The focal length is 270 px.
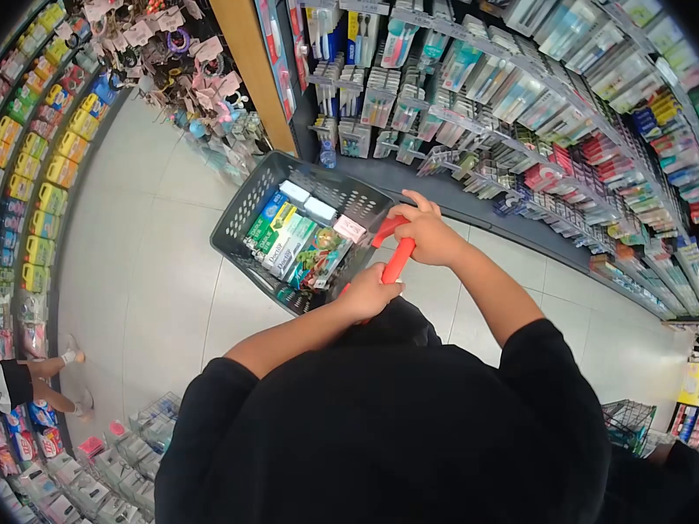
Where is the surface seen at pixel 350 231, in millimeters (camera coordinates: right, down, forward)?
(2, -107, 949)

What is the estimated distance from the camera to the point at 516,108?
54.7 cm

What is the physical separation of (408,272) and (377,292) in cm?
86.3

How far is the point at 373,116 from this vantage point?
0.811 m

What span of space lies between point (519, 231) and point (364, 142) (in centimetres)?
89.6

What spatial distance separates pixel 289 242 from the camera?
926 mm

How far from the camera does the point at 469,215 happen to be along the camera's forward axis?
115.5 cm

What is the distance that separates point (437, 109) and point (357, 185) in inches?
12.55

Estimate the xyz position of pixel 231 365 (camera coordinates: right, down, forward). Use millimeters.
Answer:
(-139, 122, 279)

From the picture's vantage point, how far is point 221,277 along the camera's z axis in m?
1.185

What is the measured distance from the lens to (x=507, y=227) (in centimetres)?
117.4

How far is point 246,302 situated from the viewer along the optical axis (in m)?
1.199

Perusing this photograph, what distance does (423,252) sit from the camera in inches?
15.99

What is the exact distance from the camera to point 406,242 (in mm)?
426

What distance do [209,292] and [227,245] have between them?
1.557ft

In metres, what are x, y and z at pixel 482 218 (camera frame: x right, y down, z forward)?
(0.628, -0.209, 1.142)

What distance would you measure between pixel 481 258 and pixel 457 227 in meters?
0.996
